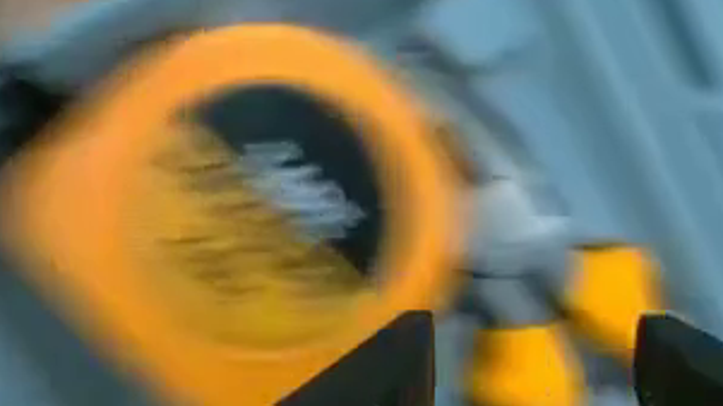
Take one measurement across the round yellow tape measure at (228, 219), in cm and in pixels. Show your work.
Real span ≈ 6.0 cm
Edges: (72, 320), (413, 100)
Span in the image = √((413 - 72)² + (320 - 100)²) = 406 px
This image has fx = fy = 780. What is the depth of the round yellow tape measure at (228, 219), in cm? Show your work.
Depth = focal length · real span / span in the image = 780 · 6.0 / 406 = 11.5 cm
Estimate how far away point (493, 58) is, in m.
0.15
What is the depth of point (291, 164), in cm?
11.9
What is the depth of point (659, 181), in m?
0.17
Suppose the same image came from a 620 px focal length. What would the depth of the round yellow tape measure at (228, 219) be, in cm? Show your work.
Depth = focal length · real span / span in the image = 620 · 6.0 / 406 = 9.2 cm
